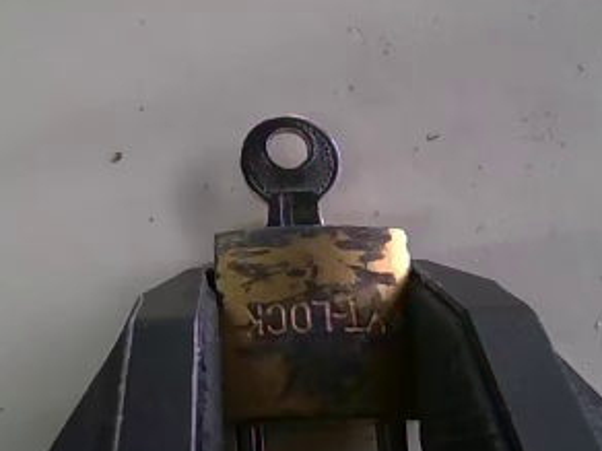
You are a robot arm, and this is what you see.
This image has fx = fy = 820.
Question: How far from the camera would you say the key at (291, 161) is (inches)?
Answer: The key at (291, 161) sits 4.4 in from the camera.

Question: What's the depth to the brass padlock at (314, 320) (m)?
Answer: The camera is separated from the brass padlock at (314, 320) by 0.092 m.

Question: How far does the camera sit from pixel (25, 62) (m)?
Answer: Seen from the camera, pixel (25, 62) lies at a depth of 0.120 m.

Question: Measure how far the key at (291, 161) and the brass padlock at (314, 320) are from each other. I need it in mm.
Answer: The actual distance between the key at (291, 161) and the brass padlock at (314, 320) is close to 27 mm.

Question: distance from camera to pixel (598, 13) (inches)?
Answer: Seen from the camera, pixel (598, 13) lies at a depth of 4.9 in.

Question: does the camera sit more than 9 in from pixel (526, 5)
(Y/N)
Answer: N

